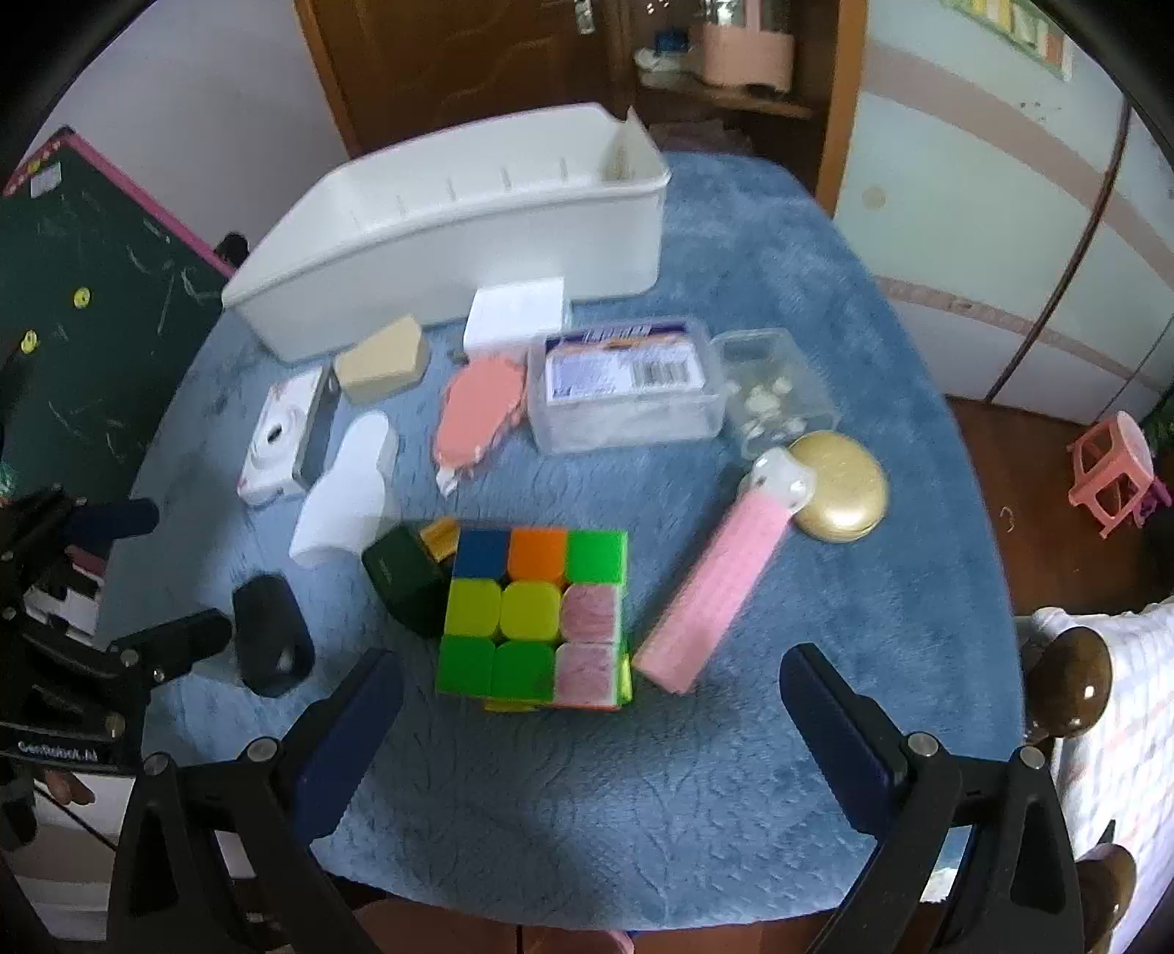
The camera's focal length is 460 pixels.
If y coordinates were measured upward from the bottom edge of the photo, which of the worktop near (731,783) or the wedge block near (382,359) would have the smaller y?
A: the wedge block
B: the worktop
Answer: B
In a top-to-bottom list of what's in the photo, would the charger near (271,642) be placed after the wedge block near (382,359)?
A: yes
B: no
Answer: A
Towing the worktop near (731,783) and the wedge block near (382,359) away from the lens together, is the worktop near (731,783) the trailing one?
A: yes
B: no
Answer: A
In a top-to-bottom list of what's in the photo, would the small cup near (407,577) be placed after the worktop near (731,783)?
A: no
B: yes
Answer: A
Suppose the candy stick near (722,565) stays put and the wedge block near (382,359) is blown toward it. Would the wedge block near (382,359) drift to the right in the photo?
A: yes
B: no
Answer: A
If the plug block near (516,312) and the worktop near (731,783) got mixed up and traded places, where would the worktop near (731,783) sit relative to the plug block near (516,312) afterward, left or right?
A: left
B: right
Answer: A
